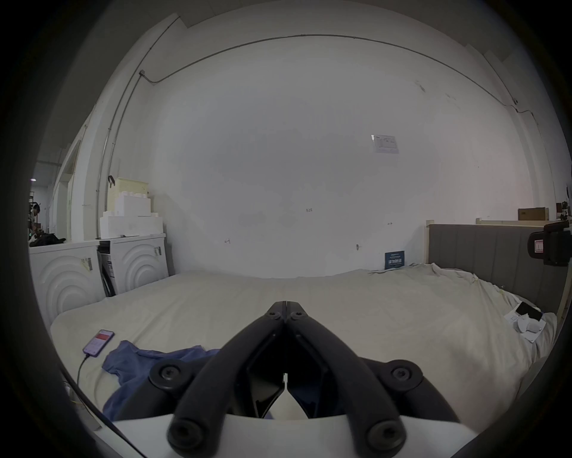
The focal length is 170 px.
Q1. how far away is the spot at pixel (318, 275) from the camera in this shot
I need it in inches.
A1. That's 47.1 in.

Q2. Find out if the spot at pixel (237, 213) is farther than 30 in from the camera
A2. yes

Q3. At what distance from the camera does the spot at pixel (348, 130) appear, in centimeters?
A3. That's 112.8 cm.

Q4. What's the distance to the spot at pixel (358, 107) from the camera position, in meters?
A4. I'd estimate 1.102 m.

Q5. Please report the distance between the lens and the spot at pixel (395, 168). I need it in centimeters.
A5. I'd say 109.6 cm.

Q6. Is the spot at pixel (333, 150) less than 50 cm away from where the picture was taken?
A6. no

